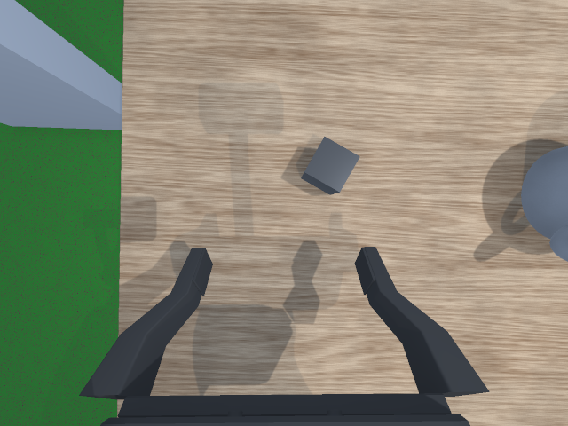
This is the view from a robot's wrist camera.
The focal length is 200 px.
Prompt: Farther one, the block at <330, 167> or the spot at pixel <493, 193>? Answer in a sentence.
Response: Of the block at <330, 167> and the spot at pixel <493, 193>, the one with the larger depth is the spot at pixel <493, 193>.

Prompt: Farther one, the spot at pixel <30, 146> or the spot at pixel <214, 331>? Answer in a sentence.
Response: Of the spot at pixel <30, 146> and the spot at pixel <214, 331>, the one with the larger depth is the spot at pixel <30, 146>.

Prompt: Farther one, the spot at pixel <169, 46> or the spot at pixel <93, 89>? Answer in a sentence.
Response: Of the spot at pixel <169, 46> and the spot at pixel <93, 89>, the one with the larger depth is the spot at pixel <93, 89>.

